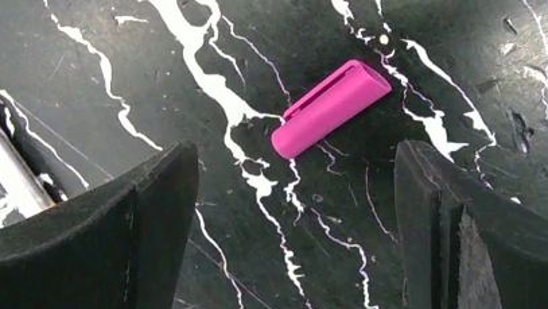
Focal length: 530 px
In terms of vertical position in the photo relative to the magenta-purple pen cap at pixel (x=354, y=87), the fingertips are further down.
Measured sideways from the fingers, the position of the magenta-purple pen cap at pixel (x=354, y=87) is 2 centimeters right.
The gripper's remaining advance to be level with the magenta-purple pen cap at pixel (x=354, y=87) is 2 centimeters.
